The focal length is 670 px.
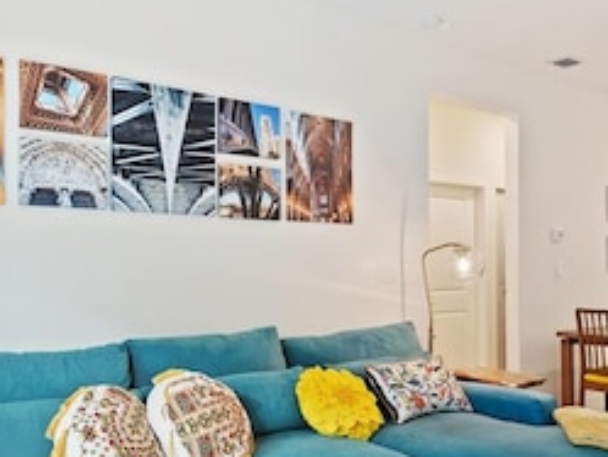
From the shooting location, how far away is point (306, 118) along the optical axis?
12.6ft

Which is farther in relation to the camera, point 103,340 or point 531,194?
point 531,194

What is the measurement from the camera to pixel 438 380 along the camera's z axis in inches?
124

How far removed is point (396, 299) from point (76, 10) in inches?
94.1

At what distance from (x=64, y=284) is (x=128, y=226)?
393 mm

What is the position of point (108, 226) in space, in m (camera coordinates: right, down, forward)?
(-0.88, 0.00, 3.12)

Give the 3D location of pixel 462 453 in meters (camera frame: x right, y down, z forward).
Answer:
(0.61, 0.86, 2.44)

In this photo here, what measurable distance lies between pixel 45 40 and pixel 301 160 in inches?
55.1

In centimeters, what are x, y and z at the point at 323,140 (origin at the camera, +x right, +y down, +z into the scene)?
(12, -49, 392)

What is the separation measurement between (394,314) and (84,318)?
6.40ft

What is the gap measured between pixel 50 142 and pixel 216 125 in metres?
0.82

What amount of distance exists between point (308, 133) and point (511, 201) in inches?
81.0

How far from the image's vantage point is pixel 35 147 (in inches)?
116

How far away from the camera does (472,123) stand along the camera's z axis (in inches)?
233

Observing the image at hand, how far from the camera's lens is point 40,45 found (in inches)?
119

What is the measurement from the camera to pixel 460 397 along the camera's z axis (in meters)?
3.16

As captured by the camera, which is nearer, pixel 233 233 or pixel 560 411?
pixel 560 411

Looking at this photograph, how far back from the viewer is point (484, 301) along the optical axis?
5.82 metres

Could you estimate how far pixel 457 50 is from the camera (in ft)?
15.6

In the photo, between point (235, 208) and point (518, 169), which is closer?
point (235, 208)

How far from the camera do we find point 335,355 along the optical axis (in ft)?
10.9

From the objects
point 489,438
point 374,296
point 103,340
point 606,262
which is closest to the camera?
point 489,438

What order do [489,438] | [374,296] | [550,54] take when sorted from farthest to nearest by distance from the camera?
[550,54] → [374,296] → [489,438]
